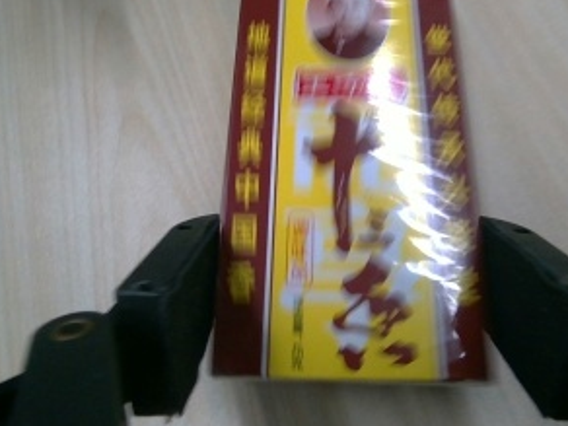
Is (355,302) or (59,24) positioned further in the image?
(59,24)

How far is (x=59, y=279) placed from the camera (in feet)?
0.404

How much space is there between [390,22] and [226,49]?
0.192 ft

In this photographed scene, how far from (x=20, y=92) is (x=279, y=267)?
0.112 m

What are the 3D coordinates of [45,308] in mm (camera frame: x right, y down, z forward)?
(-66, 27, 121)

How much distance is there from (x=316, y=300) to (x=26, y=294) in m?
0.085

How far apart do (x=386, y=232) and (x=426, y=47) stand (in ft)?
0.168

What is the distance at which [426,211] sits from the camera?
0.096 metres

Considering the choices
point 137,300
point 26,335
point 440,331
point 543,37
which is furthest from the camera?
point 543,37

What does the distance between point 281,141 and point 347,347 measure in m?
0.051

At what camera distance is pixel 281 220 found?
0.326 ft

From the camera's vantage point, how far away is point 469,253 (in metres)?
0.079

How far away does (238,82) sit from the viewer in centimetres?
10.9

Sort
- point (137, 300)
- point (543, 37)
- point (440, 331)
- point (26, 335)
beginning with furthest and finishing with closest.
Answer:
point (543, 37), point (26, 335), point (440, 331), point (137, 300)

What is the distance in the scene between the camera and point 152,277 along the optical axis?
0.222 feet

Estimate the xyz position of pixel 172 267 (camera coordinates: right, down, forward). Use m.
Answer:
(-0.018, 0.009, 0.070)

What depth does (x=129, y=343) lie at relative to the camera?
65 millimetres

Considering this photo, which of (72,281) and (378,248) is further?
(72,281)

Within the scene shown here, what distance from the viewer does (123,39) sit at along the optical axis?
14.9cm

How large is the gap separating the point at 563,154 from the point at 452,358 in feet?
0.270

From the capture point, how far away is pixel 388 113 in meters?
0.103

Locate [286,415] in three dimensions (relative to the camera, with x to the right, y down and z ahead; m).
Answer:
(0.001, 0.052, 0.108)

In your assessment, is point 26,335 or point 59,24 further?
point 59,24
